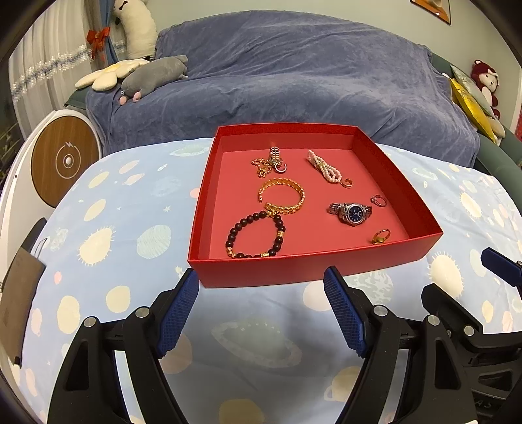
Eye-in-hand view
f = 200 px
[INFO] less depth (the red box vs the wristwatch): red box
[INFO] the wristwatch_width (centimetres): 2.4
[INFO] the planet-print cloth camera depth (centimetres): 24.4
